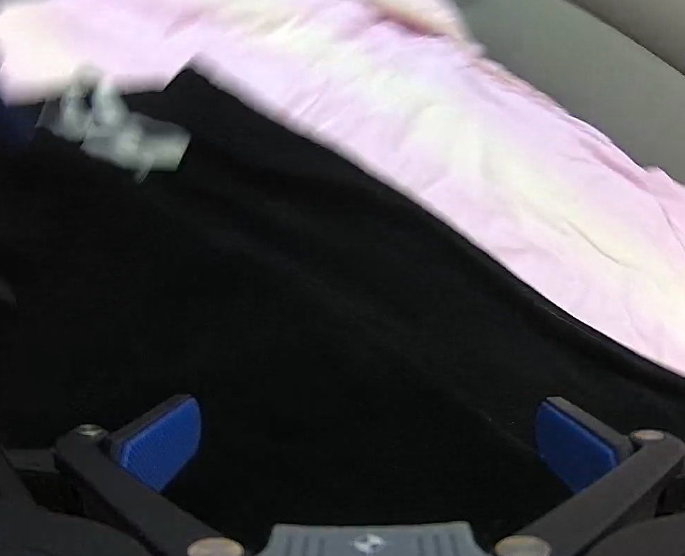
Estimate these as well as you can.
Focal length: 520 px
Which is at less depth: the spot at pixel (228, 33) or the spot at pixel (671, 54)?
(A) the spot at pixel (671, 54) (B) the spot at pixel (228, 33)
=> (B)
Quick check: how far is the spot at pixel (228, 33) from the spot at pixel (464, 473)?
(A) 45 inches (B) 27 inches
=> (B)
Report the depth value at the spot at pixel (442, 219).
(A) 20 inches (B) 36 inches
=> (A)
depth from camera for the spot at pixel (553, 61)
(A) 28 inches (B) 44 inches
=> (B)
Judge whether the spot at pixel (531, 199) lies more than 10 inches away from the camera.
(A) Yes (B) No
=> (A)
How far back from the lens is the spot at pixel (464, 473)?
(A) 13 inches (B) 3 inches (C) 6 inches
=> (A)
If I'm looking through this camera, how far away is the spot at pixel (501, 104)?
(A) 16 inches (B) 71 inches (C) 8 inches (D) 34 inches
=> (D)
